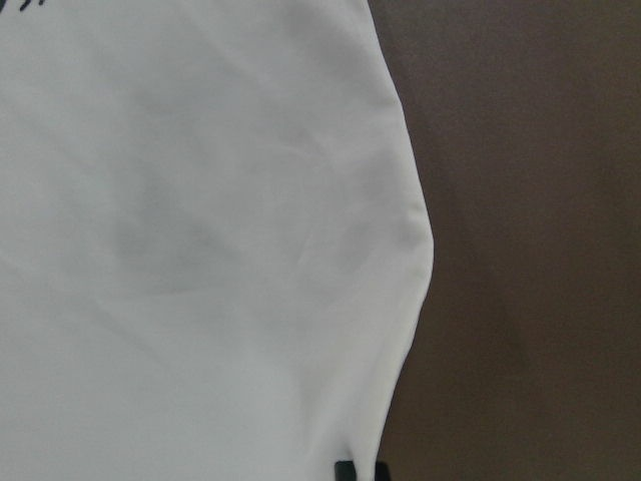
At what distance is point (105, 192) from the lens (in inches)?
8.40

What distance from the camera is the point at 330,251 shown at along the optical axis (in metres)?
0.201

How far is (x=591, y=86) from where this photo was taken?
0.635 feet

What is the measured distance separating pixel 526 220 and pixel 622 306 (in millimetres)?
51

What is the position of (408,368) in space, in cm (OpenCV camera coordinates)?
(3.6, 5.4, 19.5)

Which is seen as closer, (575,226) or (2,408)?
(575,226)

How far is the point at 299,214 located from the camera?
203 mm

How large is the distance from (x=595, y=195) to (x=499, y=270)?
0.050 meters

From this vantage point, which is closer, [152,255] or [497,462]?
[497,462]

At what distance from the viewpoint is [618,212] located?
18.9cm

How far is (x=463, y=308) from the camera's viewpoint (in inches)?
7.63

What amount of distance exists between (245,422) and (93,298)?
0.292 ft

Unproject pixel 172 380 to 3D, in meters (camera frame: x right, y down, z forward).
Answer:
(-0.066, 0.062, 0.205)

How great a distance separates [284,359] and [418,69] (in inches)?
5.46

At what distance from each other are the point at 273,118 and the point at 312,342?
0.328 feet

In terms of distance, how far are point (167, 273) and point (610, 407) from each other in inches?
7.62

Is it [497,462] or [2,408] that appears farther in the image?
[2,408]

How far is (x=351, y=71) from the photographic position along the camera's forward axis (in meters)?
0.204

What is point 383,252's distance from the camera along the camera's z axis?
19.8 cm

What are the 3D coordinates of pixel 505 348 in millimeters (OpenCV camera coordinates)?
(76, 45, 191)

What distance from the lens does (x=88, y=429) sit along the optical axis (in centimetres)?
20.8
